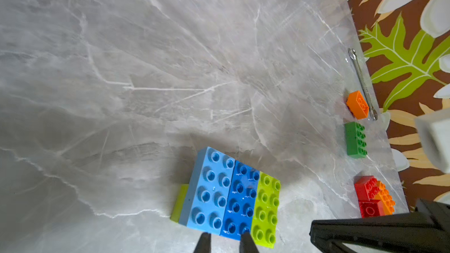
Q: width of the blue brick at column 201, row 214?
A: 3.4 centimeters.
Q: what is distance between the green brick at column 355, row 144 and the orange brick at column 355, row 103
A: 8.8 centimeters.
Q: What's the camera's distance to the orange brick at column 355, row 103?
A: 40.4 centimeters.
